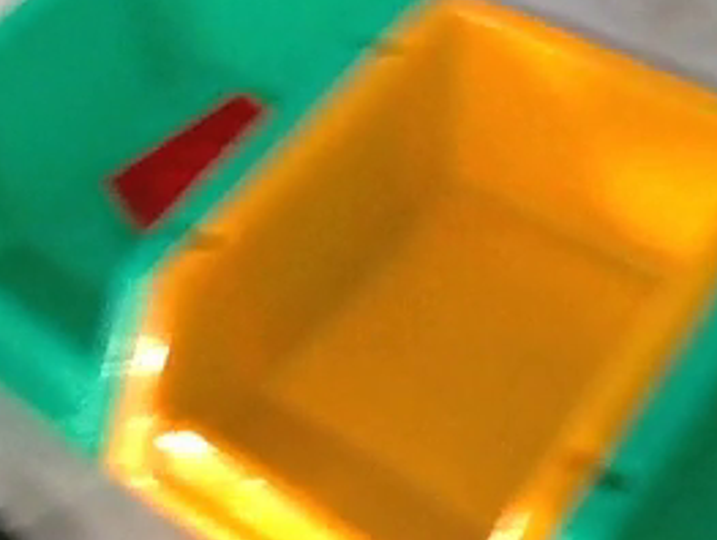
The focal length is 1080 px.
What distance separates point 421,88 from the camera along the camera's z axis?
0.350 metres

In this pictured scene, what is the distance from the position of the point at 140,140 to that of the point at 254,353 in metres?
0.127

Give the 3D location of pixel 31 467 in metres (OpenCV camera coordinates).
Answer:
(-0.109, 0.066, 0.345)

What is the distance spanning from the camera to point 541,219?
1.268ft

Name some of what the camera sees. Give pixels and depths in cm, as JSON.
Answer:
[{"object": "tilted red brick", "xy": [186, 159], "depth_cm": 38.7}]

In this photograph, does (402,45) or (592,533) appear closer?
(592,533)

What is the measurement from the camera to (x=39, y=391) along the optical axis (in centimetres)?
32.1

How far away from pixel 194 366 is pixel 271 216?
49mm

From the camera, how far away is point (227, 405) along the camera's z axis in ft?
1.111

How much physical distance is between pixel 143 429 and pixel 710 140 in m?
0.181

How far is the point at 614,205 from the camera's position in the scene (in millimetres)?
360

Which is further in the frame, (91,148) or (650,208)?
(91,148)

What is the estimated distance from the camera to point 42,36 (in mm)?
368

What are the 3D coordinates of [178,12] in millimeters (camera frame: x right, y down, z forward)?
(-71, -100, 421)

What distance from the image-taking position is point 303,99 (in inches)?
12.85

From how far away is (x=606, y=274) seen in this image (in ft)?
1.229

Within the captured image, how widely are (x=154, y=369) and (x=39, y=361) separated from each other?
1.91 inches

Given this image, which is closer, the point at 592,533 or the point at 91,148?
the point at 592,533
